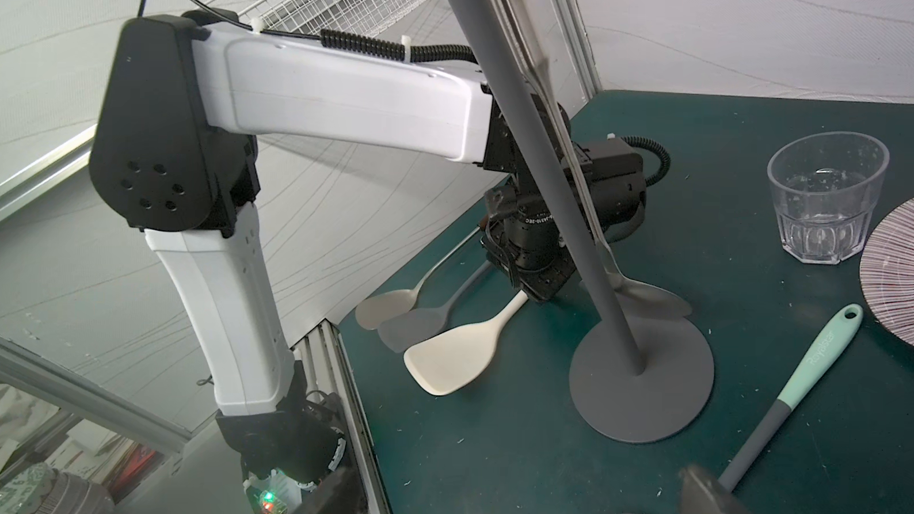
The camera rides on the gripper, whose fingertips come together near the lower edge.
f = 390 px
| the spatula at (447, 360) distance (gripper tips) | 16.0 in |
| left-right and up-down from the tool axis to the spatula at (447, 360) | left 3.4 in, then down 8.9 in |
